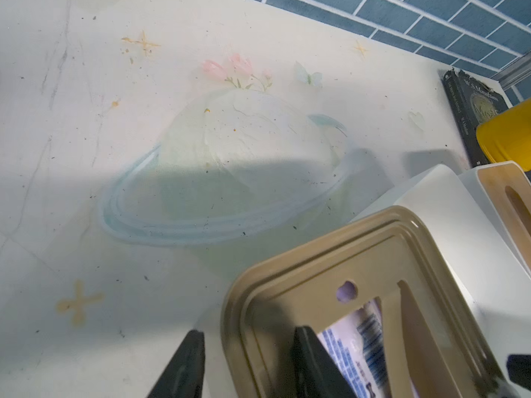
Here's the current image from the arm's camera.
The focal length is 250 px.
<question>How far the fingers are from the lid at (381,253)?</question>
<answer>6.7 cm.</answer>
